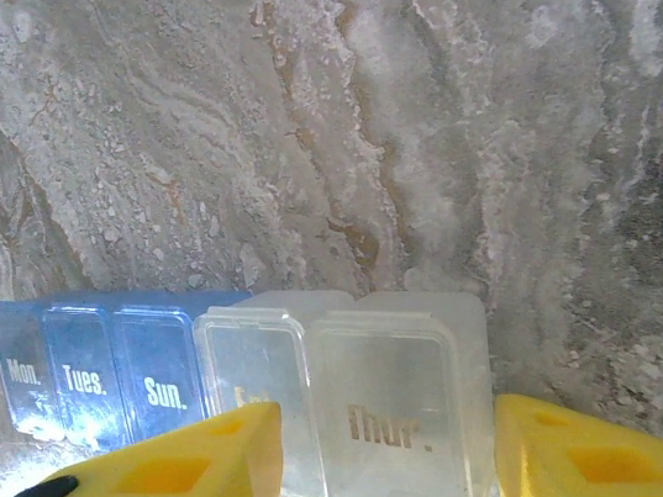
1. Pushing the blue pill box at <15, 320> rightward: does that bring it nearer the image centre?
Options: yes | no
yes
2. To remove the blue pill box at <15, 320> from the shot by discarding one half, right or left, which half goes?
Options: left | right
left
